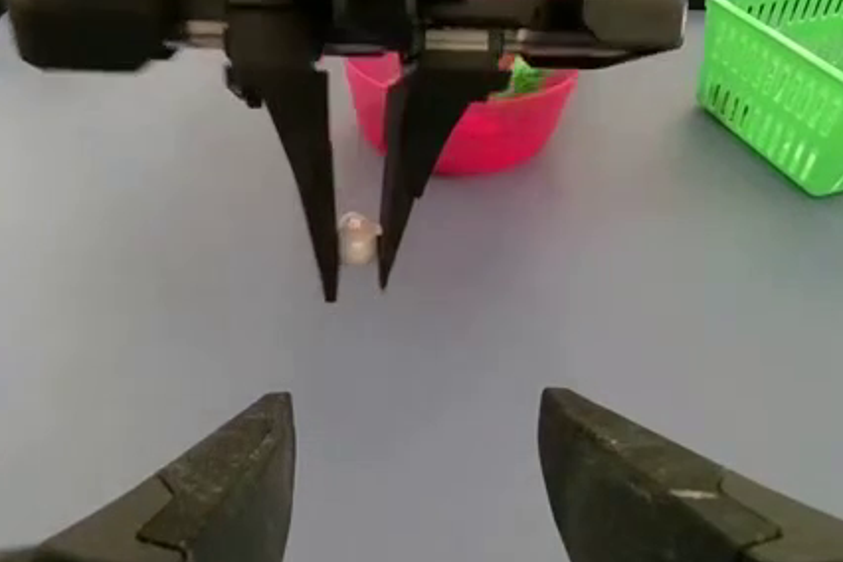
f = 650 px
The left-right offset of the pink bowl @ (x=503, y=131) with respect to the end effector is 5.6 centimeters to the right.
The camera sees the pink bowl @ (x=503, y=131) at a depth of 28.5 centimeters.
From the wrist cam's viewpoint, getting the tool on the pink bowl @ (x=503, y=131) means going up.
